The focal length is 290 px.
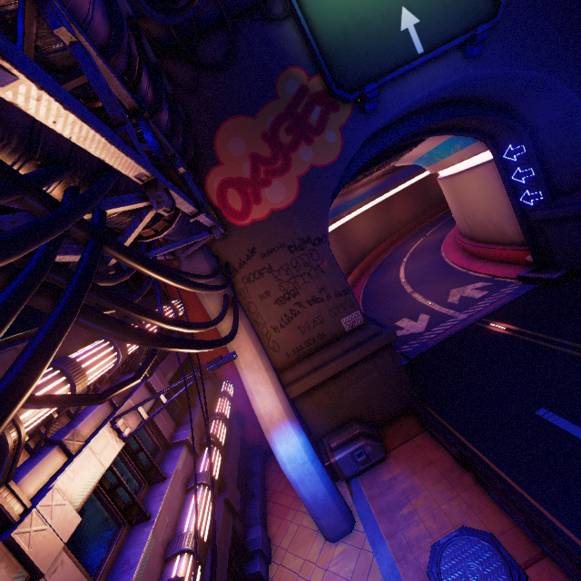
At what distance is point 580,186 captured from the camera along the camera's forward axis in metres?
14.8

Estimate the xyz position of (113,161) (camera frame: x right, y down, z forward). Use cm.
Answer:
(-161, -118, 265)

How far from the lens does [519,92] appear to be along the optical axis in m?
13.9

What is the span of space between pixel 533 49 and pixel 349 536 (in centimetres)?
2042

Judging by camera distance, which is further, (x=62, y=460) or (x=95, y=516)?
(x=95, y=516)

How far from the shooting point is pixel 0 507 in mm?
4043

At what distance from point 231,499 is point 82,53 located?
38.0ft

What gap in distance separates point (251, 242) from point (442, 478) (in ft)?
35.8

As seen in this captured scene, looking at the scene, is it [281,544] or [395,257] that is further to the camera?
[395,257]

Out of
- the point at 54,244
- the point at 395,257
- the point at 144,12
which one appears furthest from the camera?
the point at 395,257

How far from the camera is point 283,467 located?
9.23m

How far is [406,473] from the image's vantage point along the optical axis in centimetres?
1054

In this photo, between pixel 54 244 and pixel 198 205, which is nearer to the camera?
pixel 54 244

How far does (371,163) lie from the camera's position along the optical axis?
58.4ft

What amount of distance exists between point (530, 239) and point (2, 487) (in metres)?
25.0

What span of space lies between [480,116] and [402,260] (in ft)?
79.9

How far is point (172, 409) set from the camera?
10812 mm

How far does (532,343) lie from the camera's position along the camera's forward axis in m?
13.5

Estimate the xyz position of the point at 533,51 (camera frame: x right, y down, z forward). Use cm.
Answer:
(1040, -1024, 1244)

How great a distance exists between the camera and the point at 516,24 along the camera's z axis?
40.1 feet

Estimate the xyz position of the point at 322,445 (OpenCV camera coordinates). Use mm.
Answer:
(1353, 6498, 12195)

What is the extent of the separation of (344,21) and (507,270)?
19233 mm

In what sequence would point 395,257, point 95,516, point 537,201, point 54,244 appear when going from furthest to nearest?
point 395,257 > point 537,201 > point 95,516 > point 54,244
